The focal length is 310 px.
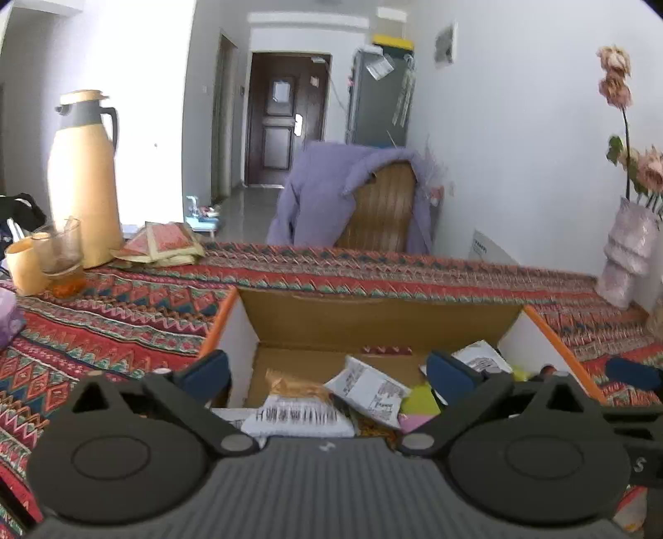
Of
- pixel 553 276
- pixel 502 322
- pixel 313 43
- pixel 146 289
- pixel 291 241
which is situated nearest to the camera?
pixel 502 322

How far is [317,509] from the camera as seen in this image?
0.133ft

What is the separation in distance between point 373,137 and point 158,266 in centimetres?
275.3

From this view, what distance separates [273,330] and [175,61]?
270.0 cm

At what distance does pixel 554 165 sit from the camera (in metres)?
0.85

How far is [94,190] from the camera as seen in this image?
394 mm

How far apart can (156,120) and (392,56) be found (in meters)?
2.24

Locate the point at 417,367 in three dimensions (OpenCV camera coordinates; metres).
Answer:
(0.096, 0.098, 0.315)

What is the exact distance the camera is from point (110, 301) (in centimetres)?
35.6

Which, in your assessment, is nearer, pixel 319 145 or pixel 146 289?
pixel 146 289

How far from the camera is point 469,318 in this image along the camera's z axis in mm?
319

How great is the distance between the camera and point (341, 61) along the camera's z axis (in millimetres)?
3709

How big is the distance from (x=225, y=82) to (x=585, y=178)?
12.690 ft

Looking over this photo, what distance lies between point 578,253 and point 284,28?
462.5cm

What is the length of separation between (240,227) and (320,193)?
6.475 feet

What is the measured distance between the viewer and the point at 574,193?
0.76 m

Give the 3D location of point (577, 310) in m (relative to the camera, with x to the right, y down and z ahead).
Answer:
(0.481, 0.065, 0.454)

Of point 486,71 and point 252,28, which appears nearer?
point 486,71

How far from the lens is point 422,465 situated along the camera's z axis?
51 millimetres

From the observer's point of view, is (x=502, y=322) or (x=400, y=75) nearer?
(x=502, y=322)

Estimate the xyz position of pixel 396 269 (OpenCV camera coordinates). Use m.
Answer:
(0.120, -0.013, 0.537)

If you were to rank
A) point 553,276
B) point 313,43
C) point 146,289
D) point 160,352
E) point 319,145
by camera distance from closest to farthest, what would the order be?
point 160,352
point 146,289
point 553,276
point 319,145
point 313,43

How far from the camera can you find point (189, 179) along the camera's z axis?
2.53 meters
